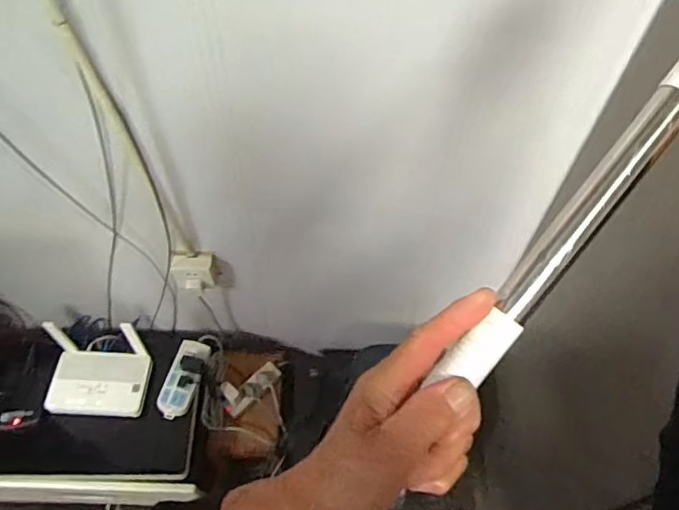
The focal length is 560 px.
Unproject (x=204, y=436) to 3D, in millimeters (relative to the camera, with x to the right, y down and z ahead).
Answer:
(-352, 474, 1463)

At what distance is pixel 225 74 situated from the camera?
2.946ft

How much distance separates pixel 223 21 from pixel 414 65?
1.066 feet

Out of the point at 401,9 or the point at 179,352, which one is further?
the point at 179,352

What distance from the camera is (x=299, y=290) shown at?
4.677 ft

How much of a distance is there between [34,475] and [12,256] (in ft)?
1.79

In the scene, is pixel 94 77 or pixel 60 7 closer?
pixel 60 7

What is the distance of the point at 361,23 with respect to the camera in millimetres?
887

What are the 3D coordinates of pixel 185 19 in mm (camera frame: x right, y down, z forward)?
(-216, -330, 786)

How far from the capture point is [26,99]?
100.9cm

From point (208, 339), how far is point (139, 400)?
22.1 centimetres

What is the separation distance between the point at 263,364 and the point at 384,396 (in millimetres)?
1275

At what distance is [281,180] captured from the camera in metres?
1.16

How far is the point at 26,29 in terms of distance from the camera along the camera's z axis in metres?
0.95

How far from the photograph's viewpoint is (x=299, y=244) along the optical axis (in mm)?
1316

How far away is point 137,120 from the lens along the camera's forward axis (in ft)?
3.05

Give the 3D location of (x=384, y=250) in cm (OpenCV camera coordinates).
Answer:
(10.6, -1.1, 130.9)

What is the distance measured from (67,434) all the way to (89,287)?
1.328ft

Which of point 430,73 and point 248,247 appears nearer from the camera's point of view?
point 430,73

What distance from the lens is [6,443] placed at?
4.430 ft

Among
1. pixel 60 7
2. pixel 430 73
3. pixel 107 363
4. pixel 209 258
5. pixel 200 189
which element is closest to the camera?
pixel 60 7

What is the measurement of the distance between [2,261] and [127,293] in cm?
29.5

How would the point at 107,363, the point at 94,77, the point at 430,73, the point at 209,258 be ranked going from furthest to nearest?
the point at 107,363
the point at 209,258
the point at 430,73
the point at 94,77
